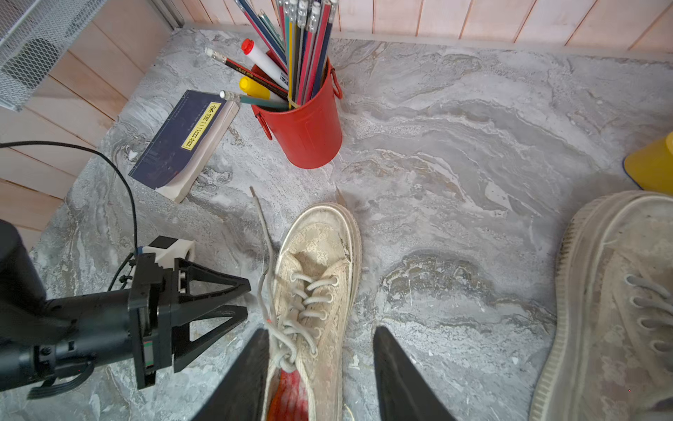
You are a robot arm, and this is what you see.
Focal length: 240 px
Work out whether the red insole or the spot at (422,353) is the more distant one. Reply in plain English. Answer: That would be the spot at (422,353).
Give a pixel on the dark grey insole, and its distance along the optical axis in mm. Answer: I can't find the dark grey insole in this picture.
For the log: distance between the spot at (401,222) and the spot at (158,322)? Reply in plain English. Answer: Close to 264 mm.
